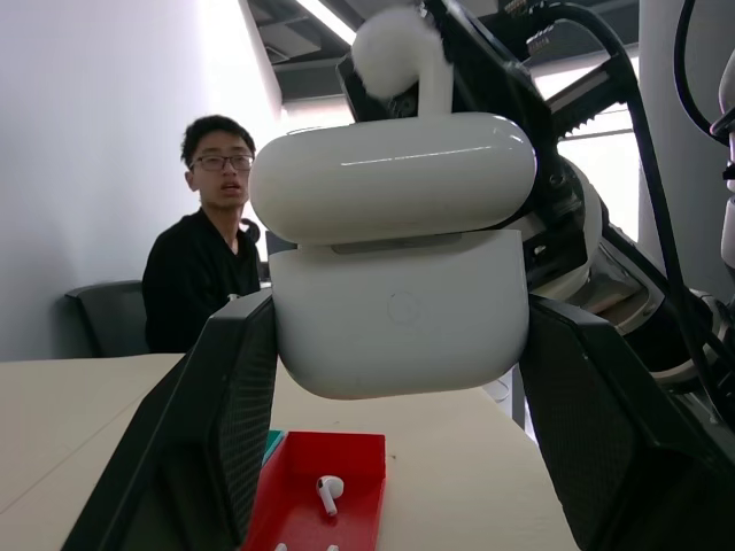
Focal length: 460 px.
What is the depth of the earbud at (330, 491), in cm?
31.8
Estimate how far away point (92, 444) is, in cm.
44.0
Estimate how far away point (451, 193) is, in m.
0.077
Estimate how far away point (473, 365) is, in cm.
8.4
